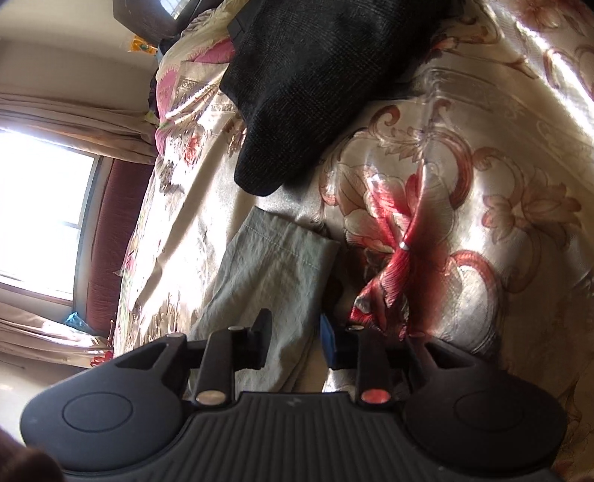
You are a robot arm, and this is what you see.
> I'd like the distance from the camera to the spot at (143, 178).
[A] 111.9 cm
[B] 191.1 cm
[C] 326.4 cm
[B]
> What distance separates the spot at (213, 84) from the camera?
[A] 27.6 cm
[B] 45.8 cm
[B]
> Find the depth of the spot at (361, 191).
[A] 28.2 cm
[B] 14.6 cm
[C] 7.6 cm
[B]
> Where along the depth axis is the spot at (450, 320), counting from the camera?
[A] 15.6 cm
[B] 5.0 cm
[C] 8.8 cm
[C]
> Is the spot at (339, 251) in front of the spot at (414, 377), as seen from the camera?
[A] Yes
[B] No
[B]
